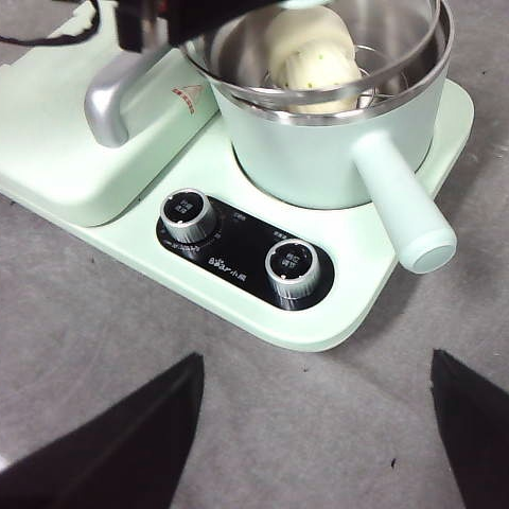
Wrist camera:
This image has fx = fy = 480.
<question>Along the viewing direction, how far away is the pot at (317, 148)? Roughly is fine.</question>
<answer>The camera is 11 in from the pot at (317, 148).</answer>
<question>Is the gripper's aim off the pot at (317, 148) by no more than 2 in? Write 1 for yes and 0 for no.</question>
<answer>1</answer>
